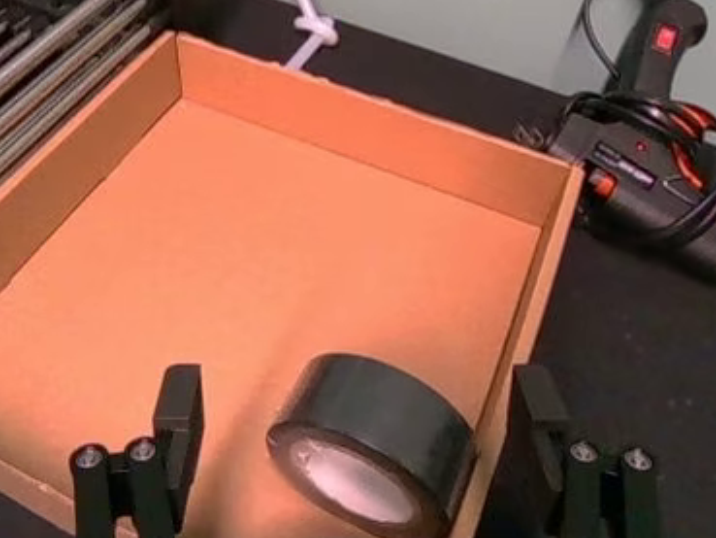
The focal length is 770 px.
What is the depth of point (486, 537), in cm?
24.6
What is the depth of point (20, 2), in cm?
41.5
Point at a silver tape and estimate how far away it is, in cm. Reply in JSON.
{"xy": [373, 441], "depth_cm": 20.2}
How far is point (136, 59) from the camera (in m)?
0.348
